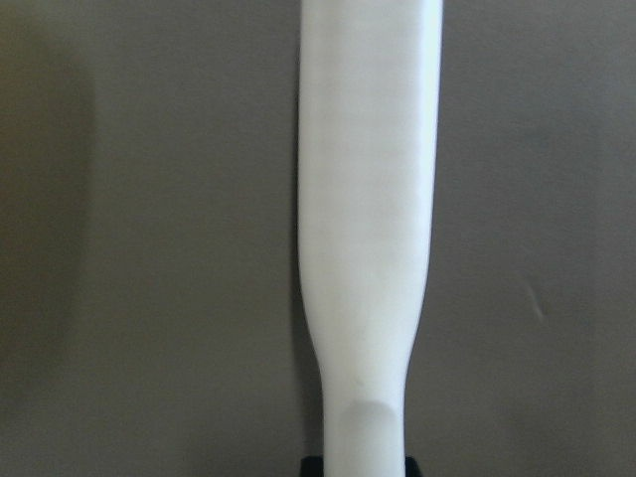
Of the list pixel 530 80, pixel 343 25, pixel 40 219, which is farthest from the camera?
pixel 40 219

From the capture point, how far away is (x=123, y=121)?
196mm

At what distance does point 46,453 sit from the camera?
0.721ft

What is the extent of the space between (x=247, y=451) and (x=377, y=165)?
146mm

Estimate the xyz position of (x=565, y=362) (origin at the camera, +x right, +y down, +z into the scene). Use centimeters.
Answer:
(10.5, 5.3, 19.5)

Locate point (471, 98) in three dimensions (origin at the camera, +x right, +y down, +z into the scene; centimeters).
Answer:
(6.1, -5.5, 18.4)

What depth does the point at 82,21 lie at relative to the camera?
191 millimetres

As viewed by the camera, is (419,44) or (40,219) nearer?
(419,44)

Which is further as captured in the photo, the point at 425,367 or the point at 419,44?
the point at 425,367

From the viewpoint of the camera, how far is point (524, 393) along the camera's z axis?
0.650ft

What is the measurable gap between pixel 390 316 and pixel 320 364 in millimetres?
29

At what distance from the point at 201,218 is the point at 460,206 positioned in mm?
110

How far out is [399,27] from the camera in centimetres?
15.2

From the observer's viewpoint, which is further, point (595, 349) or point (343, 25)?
point (595, 349)

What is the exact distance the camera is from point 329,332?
0.495 feet

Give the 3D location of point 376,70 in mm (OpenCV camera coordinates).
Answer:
(19, -55, 152)

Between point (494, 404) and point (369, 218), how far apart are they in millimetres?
111

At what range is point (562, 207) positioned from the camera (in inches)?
7.37

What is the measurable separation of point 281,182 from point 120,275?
0.084 m

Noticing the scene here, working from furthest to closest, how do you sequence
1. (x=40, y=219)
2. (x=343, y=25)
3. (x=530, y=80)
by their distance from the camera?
(x=40, y=219), (x=530, y=80), (x=343, y=25)

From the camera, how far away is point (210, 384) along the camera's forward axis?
0.684ft

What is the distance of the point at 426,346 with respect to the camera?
199 millimetres

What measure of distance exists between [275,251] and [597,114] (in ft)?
0.463
